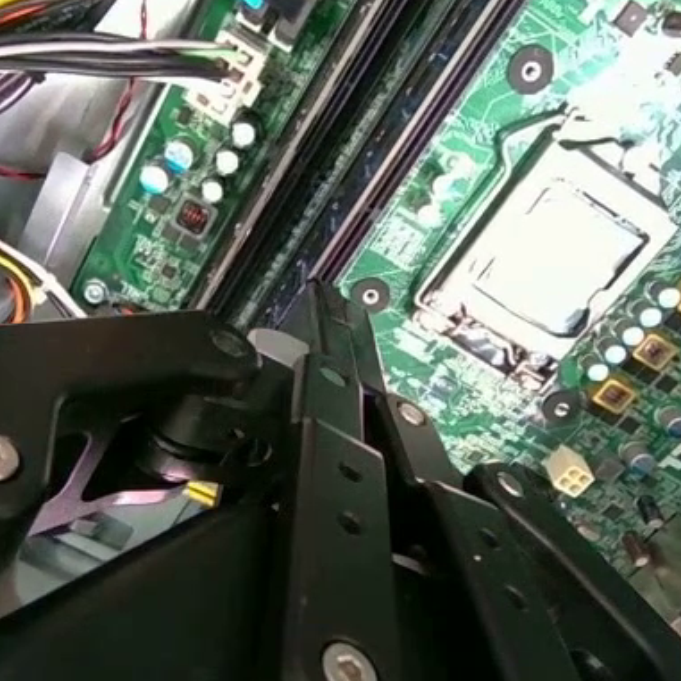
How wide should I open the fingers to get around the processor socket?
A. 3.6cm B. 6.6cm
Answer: B. 6.6cm
